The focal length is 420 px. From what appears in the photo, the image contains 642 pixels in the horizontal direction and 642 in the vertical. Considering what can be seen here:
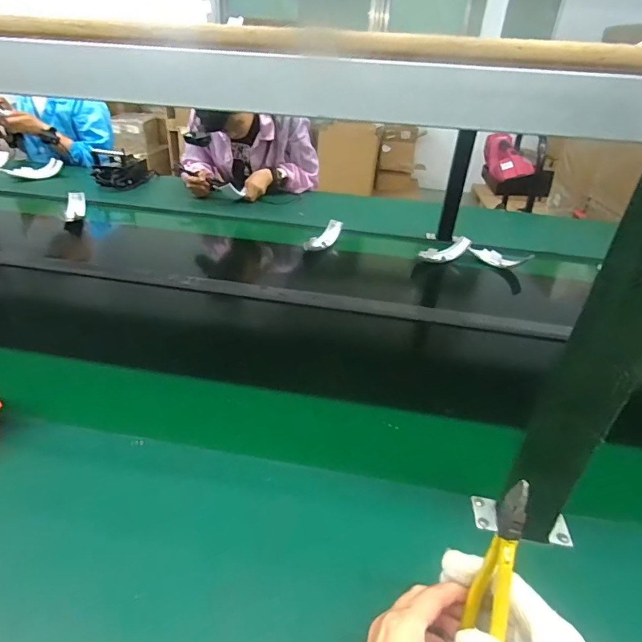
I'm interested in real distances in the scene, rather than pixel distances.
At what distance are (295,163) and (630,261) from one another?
1.38m

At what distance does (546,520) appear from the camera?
46.4cm

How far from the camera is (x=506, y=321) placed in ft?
2.82

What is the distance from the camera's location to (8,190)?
4.559ft

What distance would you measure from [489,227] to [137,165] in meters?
1.36

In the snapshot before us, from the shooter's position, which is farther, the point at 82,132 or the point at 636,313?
the point at 82,132

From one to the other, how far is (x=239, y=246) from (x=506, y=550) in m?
1.60

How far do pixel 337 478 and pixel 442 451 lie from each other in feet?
0.51

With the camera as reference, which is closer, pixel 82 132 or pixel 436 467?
pixel 436 467

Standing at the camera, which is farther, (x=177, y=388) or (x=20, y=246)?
(x=20, y=246)

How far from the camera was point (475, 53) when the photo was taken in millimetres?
288

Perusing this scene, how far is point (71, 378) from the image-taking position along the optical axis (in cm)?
64.3

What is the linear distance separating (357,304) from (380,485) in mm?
475

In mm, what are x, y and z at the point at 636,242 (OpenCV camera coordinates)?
(229, -57, 310)

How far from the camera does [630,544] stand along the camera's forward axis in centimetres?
53.3

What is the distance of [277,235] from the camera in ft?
5.05

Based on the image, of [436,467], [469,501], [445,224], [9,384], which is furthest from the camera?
[445,224]

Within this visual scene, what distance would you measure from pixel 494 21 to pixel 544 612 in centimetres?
118.0

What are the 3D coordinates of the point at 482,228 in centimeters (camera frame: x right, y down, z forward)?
(61.8, -35.5, 161.3)

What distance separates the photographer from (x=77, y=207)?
4.098 feet

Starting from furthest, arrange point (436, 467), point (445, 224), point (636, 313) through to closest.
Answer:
point (445, 224), point (436, 467), point (636, 313)

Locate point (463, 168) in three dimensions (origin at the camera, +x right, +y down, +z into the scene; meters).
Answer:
(0.395, -0.422, 1.166)

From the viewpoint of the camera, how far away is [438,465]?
1.845 feet
